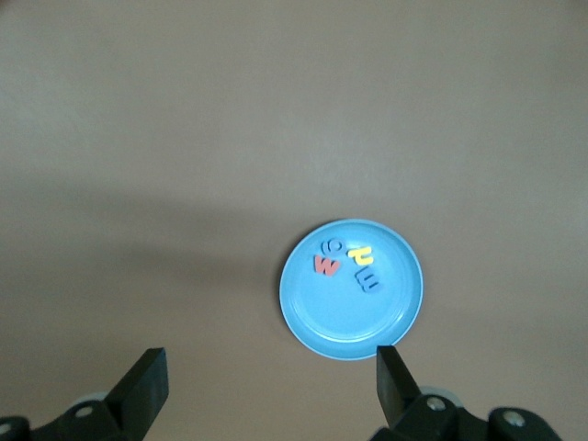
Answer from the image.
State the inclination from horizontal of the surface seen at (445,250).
0°.
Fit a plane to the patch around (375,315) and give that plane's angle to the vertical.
86°.
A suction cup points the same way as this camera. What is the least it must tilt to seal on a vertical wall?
83°.
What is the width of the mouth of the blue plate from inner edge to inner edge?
18.5 cm.
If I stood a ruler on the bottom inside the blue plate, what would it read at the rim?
1.8 cm.
